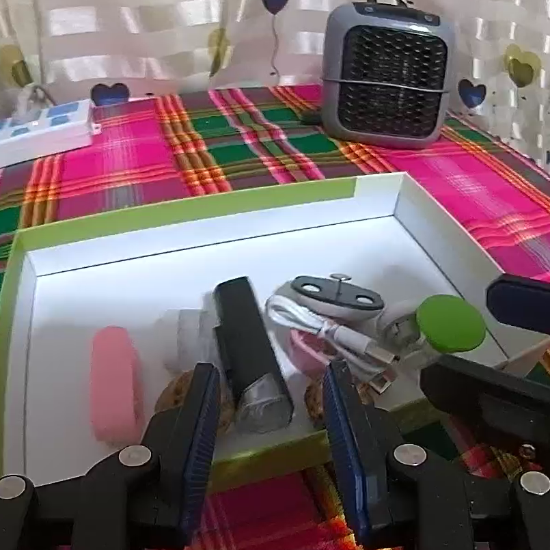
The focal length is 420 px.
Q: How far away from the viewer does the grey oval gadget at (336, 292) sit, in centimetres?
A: about 20.0 centimetres
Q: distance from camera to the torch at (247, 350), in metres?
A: about 0.164 metres
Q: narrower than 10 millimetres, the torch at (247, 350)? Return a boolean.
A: false
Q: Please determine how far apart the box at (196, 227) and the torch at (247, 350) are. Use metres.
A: about 0.100 metres
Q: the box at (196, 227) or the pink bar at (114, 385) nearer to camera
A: the pink bar
